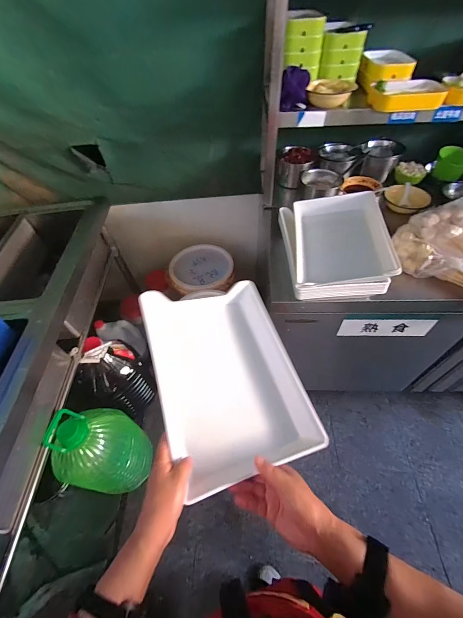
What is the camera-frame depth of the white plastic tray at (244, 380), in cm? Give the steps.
Edge pixels: (144, 291), (227, 488)
Actual span parallel to the image plane ~ 39.1 cm
Span in the image = sqrt((227 - 144)**2 + (488 - 291)**2) = 214 px
Focal length ~ 280 px
Distance = focal length * actual span / span in the image = 280 * 39.1 / 214 = 51.2 cm
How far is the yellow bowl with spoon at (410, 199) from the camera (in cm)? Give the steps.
Edge pixels: (384, 200), (431, 198)
Actual span parallel to the image plane ~ 17.0 cm
Span in the image = sqrt((431 - 384)**2 + (200 - 198)**2) = 47 px
Distance = focal length * actual span / span in the image = 280 * 17.0 / 47 = 101.3 cm
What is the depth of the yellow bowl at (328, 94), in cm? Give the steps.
Edge pixels: (306, 88), (357, 88)
Actual span parallel to the image plane ~ 15.2 cm
Span in the image = 357 - 306 = 51 px
Distance = focal length * actual span / span in the image = 280 * 15.2 / 51 = 83.5 cm
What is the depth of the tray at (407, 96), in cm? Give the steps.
Edge pixels: (366, 98), (446, 94)
Actual span parallel to the image plane ~ 23.4 cm
Span in the image = sqrt((446 - 366)**2 + (98 - 94)**2) = 80 px
Distance = focal length * actual span / span in the image = 280 * 23.4 / 80 = 81.9 cm
